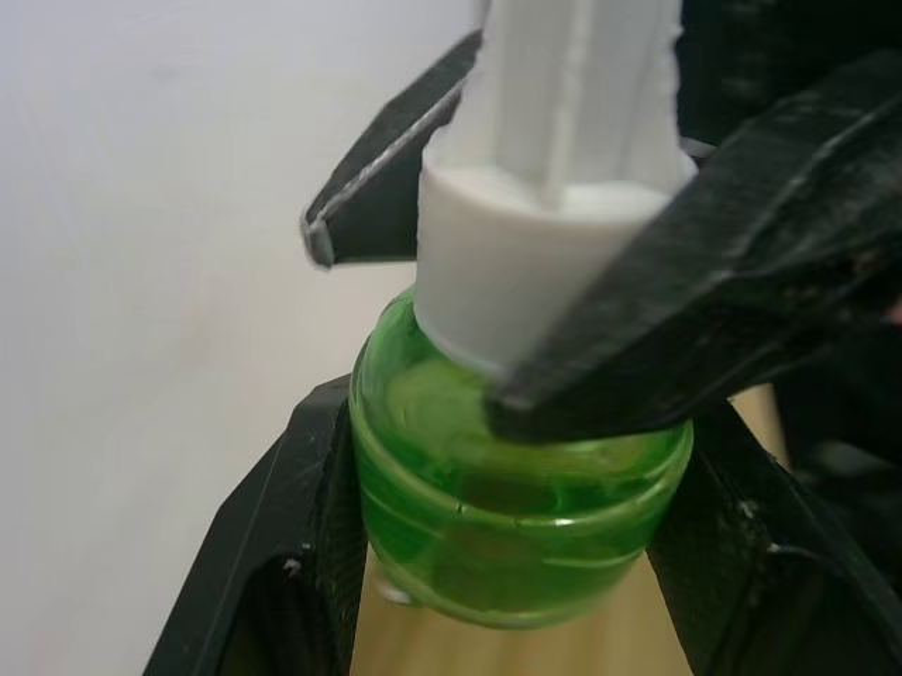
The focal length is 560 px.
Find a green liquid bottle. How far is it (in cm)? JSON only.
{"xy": [505, 535], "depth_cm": 6.1}
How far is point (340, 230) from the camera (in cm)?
6.3
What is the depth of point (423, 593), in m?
0.07
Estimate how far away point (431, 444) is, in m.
0.06
